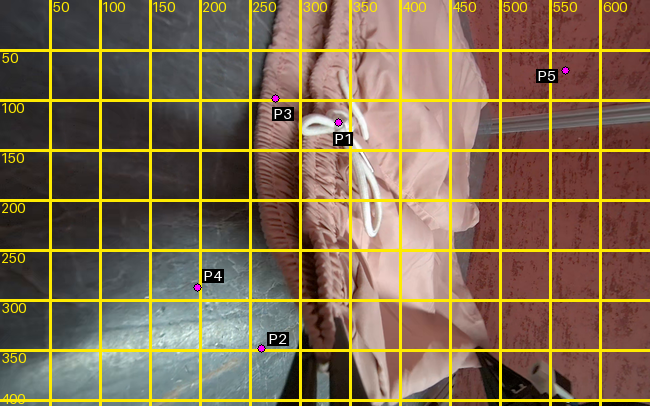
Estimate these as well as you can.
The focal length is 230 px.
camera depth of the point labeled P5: 52.0 cm
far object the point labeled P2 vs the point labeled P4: the point labeled P2
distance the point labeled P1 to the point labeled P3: 4.2 cm
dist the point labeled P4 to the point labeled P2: 6.9 cm
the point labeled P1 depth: 14.4 cm
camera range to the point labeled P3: 14.4 cm
